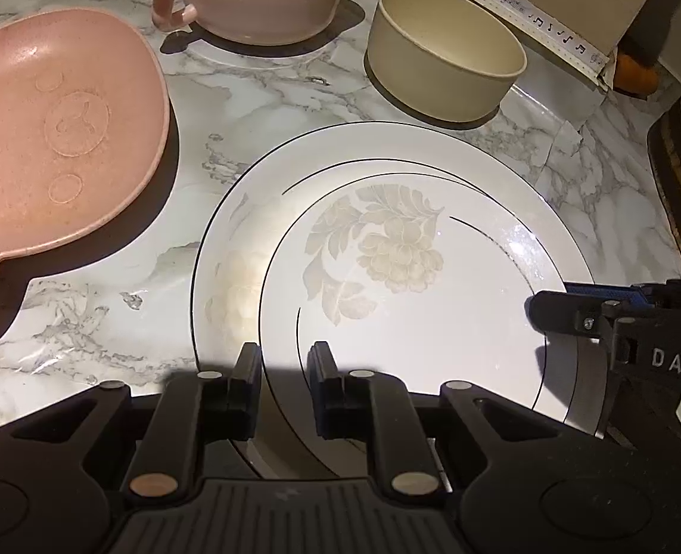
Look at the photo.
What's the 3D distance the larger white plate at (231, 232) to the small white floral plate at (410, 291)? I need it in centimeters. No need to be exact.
8 centimetres.
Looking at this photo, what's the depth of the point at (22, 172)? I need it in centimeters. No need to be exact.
19 centimetres.
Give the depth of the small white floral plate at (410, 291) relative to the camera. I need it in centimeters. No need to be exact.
20 centimetres.
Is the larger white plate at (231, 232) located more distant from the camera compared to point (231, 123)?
No.
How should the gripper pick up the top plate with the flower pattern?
Grip it gently by the rim and keep it level, so it doesn't chip or knock the plate beneath it.
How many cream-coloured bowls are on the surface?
Just one
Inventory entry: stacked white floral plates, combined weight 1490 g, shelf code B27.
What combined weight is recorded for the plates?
1490 g
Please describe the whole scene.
Two white plates with dark rims are stacked on a marble-patterned surface, and the top one has a pale floral design. A pink dish is to the left, with a pink handled piece and a cream bowl behind the plates. Black gripper parts are visible along the bottom and right of the view.
